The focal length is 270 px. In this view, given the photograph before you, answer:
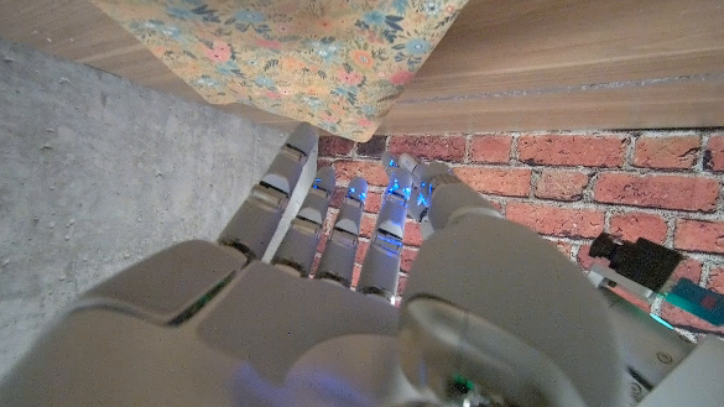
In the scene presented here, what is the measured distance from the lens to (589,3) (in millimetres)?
215

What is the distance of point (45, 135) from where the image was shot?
1.173ft

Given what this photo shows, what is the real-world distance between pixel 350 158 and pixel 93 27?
56.2 cm

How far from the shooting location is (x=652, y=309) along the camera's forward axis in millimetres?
548

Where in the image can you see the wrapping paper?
(301,40)

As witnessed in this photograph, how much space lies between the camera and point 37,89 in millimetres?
350

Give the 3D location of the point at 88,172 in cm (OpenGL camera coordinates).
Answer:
(-40.7, 4.2, -40.0)

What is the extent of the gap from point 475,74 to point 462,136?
1.121 ft

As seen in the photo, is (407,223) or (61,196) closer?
(61,196)

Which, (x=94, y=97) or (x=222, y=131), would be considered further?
(x=222, y=131)

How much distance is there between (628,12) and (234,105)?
1.844ft

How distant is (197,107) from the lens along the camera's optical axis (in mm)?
554

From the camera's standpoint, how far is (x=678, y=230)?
533 mm

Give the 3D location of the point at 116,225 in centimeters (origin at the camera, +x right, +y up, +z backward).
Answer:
(-40.0, -3.4, -43.7)

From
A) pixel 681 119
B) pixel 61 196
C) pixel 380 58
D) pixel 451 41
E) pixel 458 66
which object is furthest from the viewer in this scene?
pixel 681 119

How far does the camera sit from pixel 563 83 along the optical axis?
0.36 metres

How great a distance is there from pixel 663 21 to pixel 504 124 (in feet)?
1.14

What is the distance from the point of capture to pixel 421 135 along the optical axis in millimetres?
714
